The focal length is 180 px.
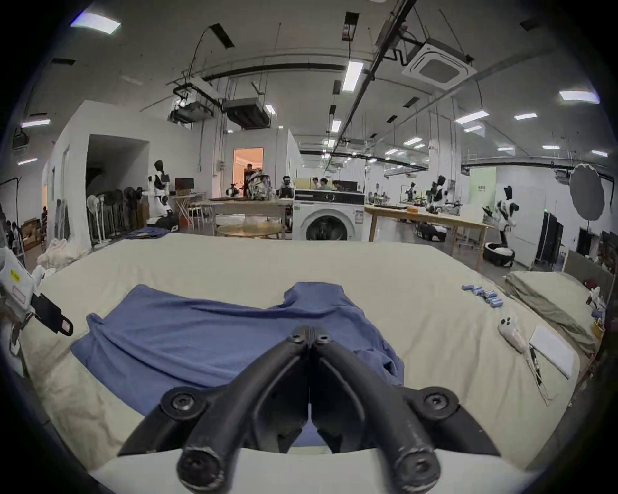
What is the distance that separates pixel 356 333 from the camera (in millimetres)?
323

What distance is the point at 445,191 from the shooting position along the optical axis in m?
3.217

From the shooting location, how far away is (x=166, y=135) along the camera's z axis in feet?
11.565

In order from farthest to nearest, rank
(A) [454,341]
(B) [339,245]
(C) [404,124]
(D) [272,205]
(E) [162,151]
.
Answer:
(C) [404,124], (E) [162,151], (D) [272,205], (B) [339,245], (A) [454,341]

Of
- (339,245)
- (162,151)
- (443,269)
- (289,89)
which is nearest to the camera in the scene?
(443,269)

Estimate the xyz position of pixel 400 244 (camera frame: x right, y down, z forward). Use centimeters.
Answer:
(55.1, -1.3, 101.5)

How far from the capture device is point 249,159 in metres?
6.137

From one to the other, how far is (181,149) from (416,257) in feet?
21.432

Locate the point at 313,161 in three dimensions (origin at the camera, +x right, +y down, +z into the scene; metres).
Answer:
(0.183, -3.913, 7.799)

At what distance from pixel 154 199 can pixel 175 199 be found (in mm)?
972

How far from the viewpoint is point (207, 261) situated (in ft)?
2.105

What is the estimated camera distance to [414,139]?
5697 mm

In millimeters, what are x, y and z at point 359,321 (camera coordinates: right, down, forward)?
(101, 151, 342)

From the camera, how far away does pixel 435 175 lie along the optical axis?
5112 mm

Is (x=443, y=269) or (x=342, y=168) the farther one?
(x=342, y=168)

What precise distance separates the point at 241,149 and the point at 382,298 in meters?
6.878

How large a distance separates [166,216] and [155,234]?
2.947 meters

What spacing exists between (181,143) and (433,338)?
6768 mm

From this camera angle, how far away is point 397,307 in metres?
0.425

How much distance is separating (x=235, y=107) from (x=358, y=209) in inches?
200.19

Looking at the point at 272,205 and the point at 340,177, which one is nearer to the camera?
the point at 272,205

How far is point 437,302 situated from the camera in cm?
43.1

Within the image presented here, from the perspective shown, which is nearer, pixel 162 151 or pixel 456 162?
pixel 162 151
